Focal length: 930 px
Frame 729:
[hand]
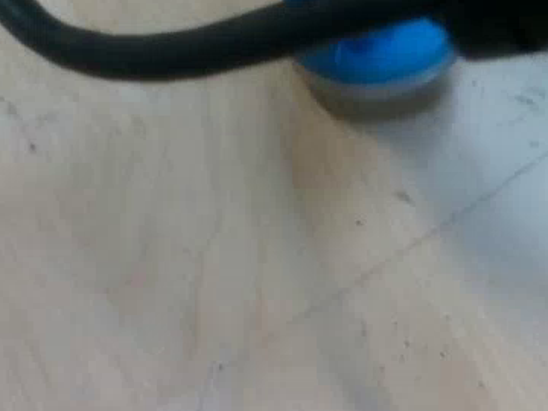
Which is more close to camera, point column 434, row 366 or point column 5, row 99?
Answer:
Point column 434, row 366
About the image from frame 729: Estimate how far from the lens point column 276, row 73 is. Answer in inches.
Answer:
Approx. 10.5 in
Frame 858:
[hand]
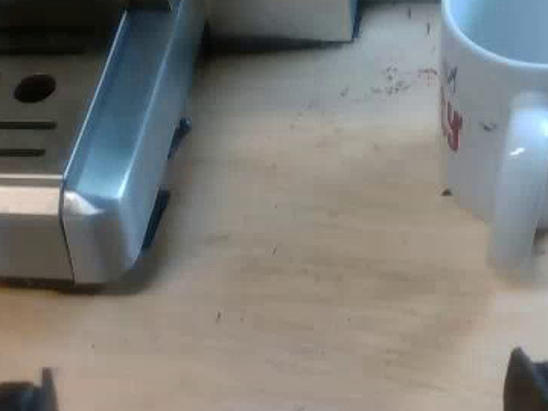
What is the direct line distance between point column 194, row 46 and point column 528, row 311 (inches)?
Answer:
Approx. 8.4 in
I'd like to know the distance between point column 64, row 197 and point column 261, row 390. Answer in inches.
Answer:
Approx. 4.4 in
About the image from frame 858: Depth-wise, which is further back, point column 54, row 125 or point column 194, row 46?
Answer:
Point column 194, row 46
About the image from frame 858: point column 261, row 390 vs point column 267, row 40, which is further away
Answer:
Point column 267, row 40
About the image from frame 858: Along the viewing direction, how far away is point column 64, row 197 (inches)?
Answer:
Approx. 14.9 in
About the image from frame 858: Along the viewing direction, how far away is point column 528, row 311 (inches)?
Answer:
Approx. 14.9 in
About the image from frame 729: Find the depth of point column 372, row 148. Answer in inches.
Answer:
Approx. 9.8 in
